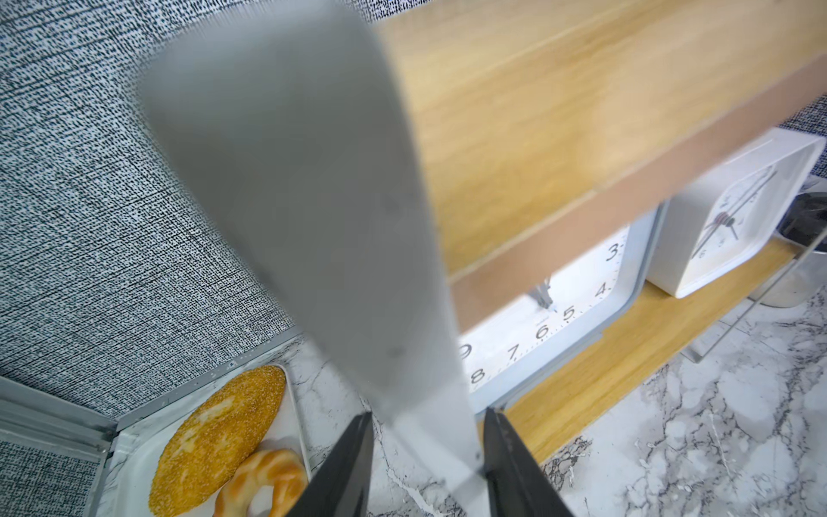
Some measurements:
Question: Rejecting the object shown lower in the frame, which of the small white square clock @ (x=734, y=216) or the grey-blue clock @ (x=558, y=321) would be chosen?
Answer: the small white square clock

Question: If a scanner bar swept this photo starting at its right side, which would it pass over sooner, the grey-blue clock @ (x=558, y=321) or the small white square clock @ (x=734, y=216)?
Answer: the small white square clock

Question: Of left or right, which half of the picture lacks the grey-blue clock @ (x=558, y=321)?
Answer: left

